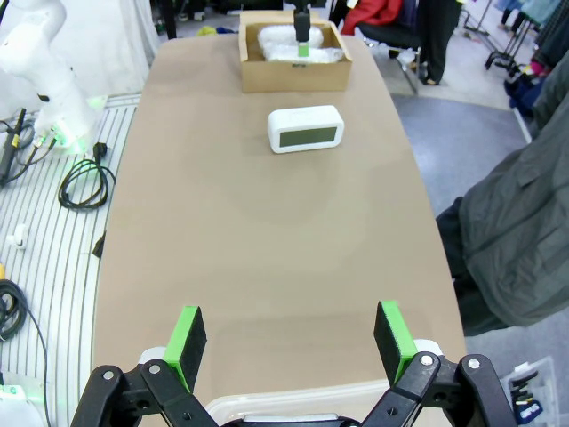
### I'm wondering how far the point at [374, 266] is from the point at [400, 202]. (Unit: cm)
Around 14.2 cm.

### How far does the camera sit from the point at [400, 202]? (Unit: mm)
576 mm or so.

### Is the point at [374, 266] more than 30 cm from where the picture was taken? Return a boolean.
True

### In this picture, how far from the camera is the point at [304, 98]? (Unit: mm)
696 mm, roughly.

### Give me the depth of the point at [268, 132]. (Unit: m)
About 0.636 m.

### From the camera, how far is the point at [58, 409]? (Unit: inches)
18.0 in, roughly.

